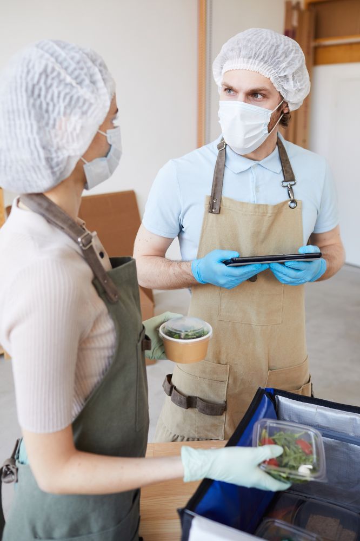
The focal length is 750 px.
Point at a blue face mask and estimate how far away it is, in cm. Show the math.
Position in the image: (104, 163)
Edges: (88, 189), (119, 127)
Span in pixels = √((119 − 88)² + (189 − 127)²) = 69 px
Real span ≈ 12.7 cm
Distance = focal length × real span ÷ span in pixels = 750 × 12.7 ÷ 69 = 138.0 cm
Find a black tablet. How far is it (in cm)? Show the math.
Position in the image: (272, 259)
Edges: (222, 262), (321, 255)
Span in pixels = √((321 − 222)² + (262 − 255)²) = 99 px
Real span ≈ 22.8 cm
Distance = focal length × real span ÷ span in pixels = 750 × 22.8 ÷ 99 = 172.7 cm
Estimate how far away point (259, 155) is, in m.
1.91
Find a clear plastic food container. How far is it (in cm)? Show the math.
Position in the image: (294, 450)
Edges: (256, 422), (326, 478)
Span in pixels = √((326 − 256)² + (478 − 422)²) = 90 px
Real span ≈ 16.2 cm
Distance = focal length × real span ÷ span in pixels = 750 × 16.2 ÷ 90 = 135.0 cm
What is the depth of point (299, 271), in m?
1.82
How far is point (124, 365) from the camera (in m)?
1.35
